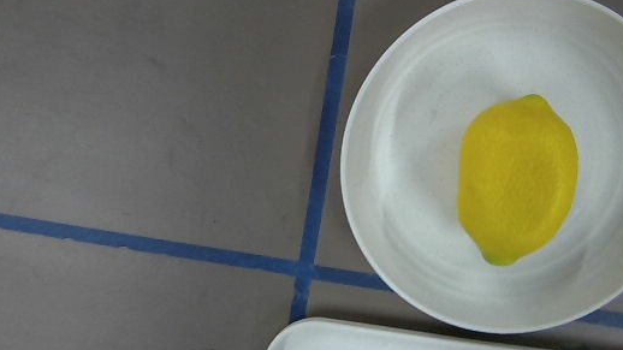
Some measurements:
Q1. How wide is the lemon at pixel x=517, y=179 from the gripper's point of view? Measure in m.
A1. Looks like 0.059 m.

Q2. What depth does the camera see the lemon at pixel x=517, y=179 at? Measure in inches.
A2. It's about 11.1 in away.

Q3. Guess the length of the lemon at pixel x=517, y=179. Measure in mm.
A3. My estimate is 85 mm.

